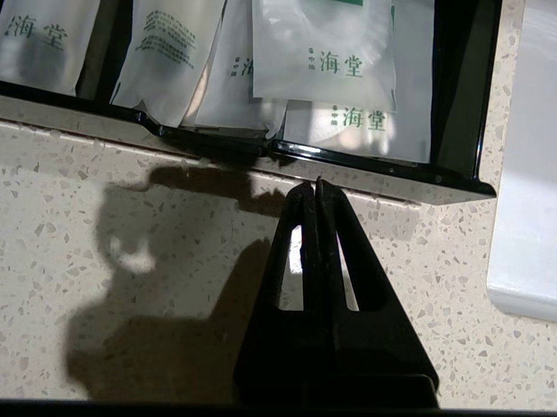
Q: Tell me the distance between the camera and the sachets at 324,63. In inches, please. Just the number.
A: 6.2
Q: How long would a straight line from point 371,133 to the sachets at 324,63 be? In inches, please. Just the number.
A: 1.4
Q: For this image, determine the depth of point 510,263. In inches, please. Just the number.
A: 13.2
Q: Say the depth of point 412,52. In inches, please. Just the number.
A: 6.9
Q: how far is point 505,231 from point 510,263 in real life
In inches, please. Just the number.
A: 1.2
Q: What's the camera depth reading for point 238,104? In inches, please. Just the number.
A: 6.1
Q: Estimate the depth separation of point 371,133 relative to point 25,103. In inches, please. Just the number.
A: 1.5
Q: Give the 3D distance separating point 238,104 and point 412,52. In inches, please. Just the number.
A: 3.4
